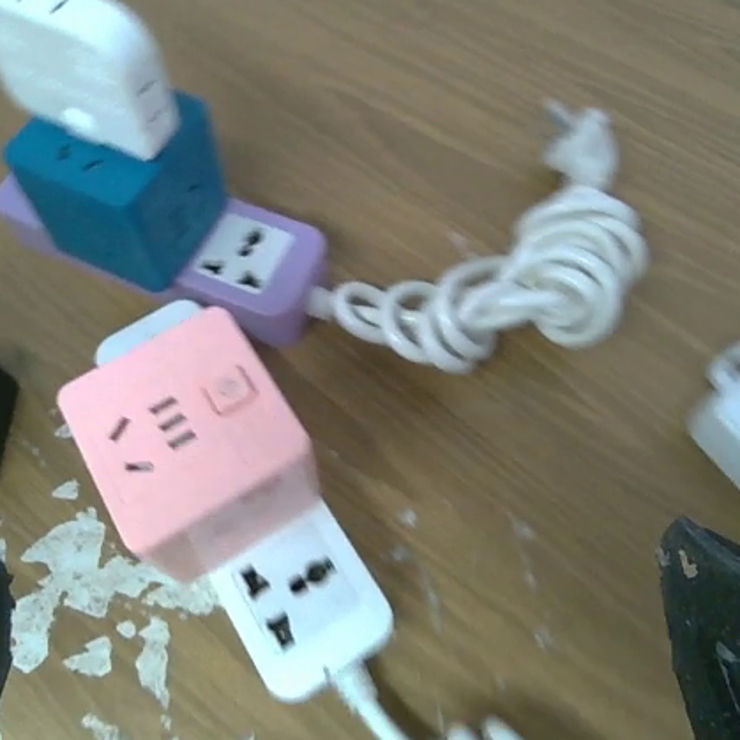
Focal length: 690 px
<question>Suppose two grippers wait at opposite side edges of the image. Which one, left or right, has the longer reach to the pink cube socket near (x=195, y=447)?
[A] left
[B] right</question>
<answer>B</answer>
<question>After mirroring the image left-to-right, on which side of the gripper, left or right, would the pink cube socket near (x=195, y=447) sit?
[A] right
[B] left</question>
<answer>A</answer>
